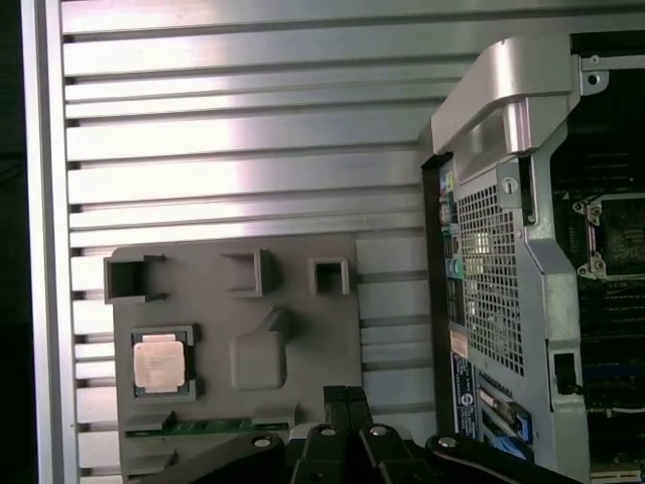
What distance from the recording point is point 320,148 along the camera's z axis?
368 mm

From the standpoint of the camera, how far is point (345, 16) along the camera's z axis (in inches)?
14.59

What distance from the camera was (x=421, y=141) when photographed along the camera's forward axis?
0.34 m

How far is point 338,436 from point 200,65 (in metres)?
0.36

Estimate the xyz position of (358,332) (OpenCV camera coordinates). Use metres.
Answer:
(0.034, 0.077, 0.358)

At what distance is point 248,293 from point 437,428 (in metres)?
0.21

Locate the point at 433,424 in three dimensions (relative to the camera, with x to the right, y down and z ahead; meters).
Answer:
(0.103, 0.161, 0.360)

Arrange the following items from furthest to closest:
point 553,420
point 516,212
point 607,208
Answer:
point 607,208
point 516,212
point 553,420

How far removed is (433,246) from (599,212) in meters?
0.14

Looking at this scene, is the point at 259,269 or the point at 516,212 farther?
the point at 259,269

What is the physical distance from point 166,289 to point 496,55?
1.008 feet

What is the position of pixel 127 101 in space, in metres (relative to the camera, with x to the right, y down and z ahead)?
(-0.179, -0.135, 0.369)

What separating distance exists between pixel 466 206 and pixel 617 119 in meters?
0.14

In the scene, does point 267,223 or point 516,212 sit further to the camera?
point 267,223

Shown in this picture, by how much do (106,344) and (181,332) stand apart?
0.261 feet

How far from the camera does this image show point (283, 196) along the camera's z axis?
1.203 feet

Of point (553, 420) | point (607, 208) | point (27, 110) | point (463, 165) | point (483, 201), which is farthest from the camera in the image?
point (27, 110)

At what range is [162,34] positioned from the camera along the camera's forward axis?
371 millimetres

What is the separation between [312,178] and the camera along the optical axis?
0.37 m

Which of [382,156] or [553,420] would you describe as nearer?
[553,420]

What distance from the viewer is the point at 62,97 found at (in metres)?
0.37

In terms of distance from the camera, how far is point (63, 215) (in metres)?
0.36

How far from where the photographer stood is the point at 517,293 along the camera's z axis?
22.4 cm
